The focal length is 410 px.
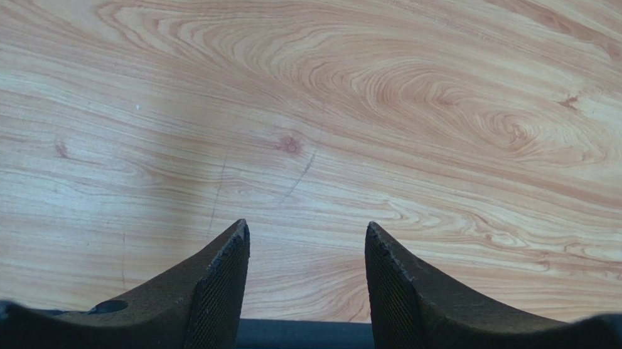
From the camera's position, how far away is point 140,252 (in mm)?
238

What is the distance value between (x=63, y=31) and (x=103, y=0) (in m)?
0.028

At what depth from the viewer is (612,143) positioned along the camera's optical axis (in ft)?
1.259

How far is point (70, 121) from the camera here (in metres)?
0.221

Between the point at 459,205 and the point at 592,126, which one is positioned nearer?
the point at 459,205

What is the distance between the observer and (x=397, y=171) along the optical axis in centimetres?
29.9

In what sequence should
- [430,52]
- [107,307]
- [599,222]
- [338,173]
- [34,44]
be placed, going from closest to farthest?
[107,307], [34,44], [338,173], [430,52], [599,222]

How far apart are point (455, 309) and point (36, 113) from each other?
23.0 centimetres

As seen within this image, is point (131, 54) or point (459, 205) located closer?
point (131, 54)

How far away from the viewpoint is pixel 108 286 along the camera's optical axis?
233mm

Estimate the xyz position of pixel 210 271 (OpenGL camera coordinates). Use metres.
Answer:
(-0.024, -0.023, -0.095)

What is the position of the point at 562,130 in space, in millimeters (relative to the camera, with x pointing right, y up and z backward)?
(221, 39, -358)

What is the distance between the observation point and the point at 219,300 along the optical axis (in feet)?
0.320

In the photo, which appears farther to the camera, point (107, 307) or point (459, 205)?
point (459, 205)

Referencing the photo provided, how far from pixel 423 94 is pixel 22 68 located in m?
0.252

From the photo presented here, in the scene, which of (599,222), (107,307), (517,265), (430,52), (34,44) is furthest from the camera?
(599,222)

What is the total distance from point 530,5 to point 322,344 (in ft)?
1.041

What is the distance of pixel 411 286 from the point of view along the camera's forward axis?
0.088 metres

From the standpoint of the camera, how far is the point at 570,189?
0.367 meters

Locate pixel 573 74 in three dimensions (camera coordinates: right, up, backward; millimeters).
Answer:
(232, 88, -360)

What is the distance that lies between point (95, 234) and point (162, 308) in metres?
0.184

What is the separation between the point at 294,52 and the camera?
26.5cm

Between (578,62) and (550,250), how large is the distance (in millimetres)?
169
